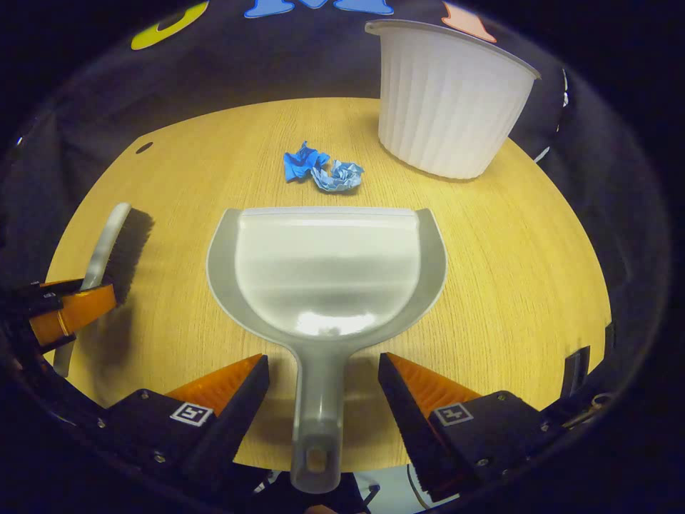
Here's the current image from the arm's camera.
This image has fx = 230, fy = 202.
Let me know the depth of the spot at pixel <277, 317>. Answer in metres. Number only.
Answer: 0.17
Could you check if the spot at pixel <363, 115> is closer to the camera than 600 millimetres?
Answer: Yes
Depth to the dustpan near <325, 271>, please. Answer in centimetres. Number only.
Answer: 19
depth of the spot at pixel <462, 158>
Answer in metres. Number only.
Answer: 0.23
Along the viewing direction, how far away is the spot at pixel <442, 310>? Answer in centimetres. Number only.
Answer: 19
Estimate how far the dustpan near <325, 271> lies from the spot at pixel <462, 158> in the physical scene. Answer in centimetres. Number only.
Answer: 23
